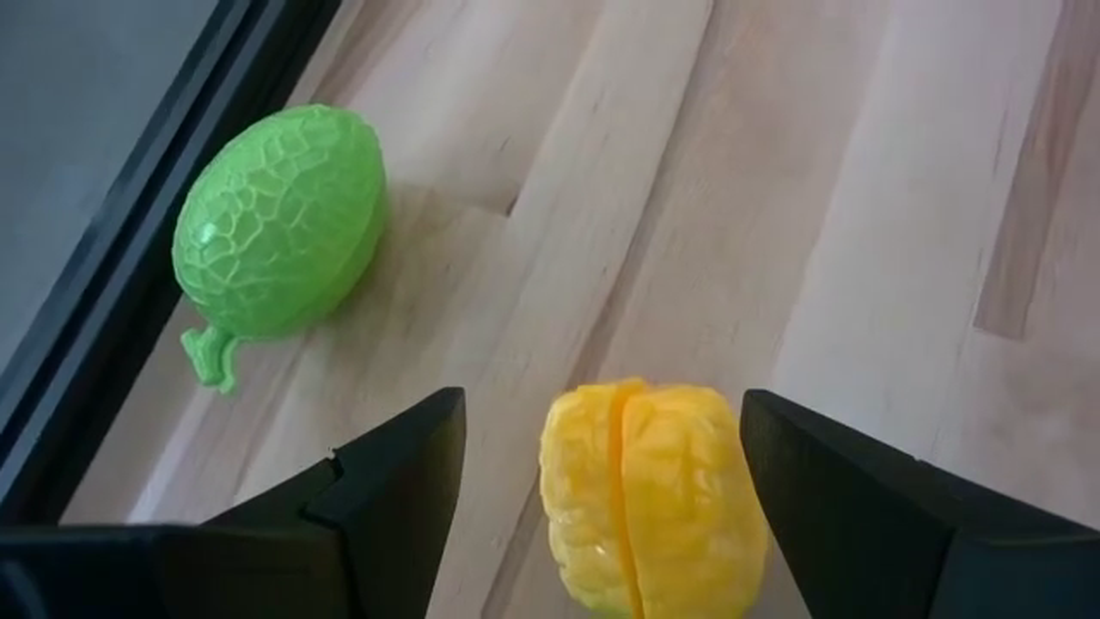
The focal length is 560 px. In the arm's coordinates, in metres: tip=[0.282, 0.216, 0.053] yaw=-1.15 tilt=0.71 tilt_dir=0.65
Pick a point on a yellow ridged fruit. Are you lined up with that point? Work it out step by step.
Yellow ridged fruit: pixel (653, 499)
Going straight down, the gripper lands at: (610, 417)
Offset right in the image ≈ 0.008 m
Offset up in the image ≈ -0.017 m
Image right, in the arm's axes = (cos(yaw), sin(yaw)) = (cos(-1.15), sin(-1.15)) = (0.408, -0.913)
Image up, in the arm's axes = (-sin(yaw), cos(yaw)) = (0.913, 0.408)
Move = offset right × image right + offset up × image up = 0.008 × (0.408, -0.913) + (-0.017) × (0.913, 0.408) = (-0.012, -0.014) m
Target = tip + move = (0.282, 0.216) + (-0.012, -0.014) = (0.270, 0.202) m
Distance to move = √((-0.012)² + (-0.014)²) = 0.018 m
Lined up (within 0.02 m)? 0.018 < 0.02, so yes
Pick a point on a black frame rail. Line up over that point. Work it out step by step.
Black frame rail: pixel (155, 258)
Going straight down, the gripper lands at: (610, 417)
Offset right in the image ≈ -0.143 m
Offset up in the image ≈ 0.057 m
Image right, in the arm's axes = (cos(yaw), sin(yaw)) = (cos(-1.15), sin(-1.15)) = (0.408, -0.913)
Image up, in the arm's axes = (-sin(yaw), cos(yaw)) = (0.913, 0.408)
Move = offset right × image right + offset up × image up = -0.143 × (0.408, -0.913) + 0.057 × (0.913, 0.408) = (-0.006, 0.154) m
Target = tip + move = (0.282, 0.216) + (-0.006, 0.154) = (0.276, 0.370) m
Distance to move = √((-0.006)² + 0.154²) = 0.154 m
Lined up to begin with (within 0.02 m)? 0.154 ≥ 0.02, so no
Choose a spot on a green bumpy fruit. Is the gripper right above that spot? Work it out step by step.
Green bumpy fruit: pixel (275, 224)
Going straight down, the gripper lands at: (610, 417)
Offset right in the image ≈ -0.079 m
Offset up in the image ≈ 0.048 m
Image right, in the arm's axes = (cos(yaw), sin(yaw)) = (cos(-1.15), sin(-1.15)) = (0.408, -0.913)
Image up, in the arm's axes = (-sin(yaw), cos(yaw)) = (0.913, 0.408)
Move = offset right × image right + offset up × image up = -0.079 × (0.408, -0.913) + 0.048 × (0.913, 0.408) = (0.012, 0.092) m
Target = tip + move = (0.282, 0.216) + (0.012, 0.092) = (0.294, 0.308) m
Distance to move = √(0.012² + 0.092²) = 0.093 m
Lined up (within 0.02 m)? 0.093 ≥ 0.02, so no
